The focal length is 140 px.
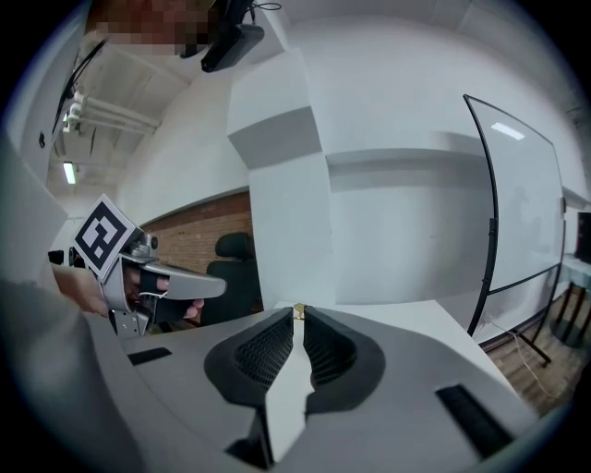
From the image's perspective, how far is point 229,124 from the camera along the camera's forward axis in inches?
19.63

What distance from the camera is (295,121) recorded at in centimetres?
45.3

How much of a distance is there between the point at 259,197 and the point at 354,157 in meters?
0.508

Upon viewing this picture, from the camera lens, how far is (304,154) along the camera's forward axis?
1.869 feet

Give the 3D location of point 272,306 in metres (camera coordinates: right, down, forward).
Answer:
(-0.135, 0.379, 0.705)

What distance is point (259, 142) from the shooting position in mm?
536

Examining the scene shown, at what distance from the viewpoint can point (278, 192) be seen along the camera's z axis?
0.629m

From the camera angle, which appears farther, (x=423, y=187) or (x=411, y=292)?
(x=411, y=292)

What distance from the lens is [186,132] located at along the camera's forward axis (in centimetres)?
86.3

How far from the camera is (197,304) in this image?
0.168 m

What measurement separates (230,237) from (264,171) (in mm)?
493

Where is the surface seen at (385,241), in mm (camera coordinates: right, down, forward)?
(464, 26, 665)

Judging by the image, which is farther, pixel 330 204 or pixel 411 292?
pixel 411 292

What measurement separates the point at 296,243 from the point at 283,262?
0.384 ft

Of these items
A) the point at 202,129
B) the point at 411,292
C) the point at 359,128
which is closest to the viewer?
the point at 359,128

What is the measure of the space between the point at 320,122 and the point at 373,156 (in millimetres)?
307

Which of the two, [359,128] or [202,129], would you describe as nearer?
[359,128]

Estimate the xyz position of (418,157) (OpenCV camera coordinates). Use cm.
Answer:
(63.6, -41.6, 53.5)

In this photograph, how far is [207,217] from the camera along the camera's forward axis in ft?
3.308

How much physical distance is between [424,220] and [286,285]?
2.629 ft

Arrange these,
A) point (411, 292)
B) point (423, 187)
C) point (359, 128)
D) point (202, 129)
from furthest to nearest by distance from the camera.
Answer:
point (202, 129)
point (411, 292)
point (423, 187)
point (359, 128)

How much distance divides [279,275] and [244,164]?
0.648m

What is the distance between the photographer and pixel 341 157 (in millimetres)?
603
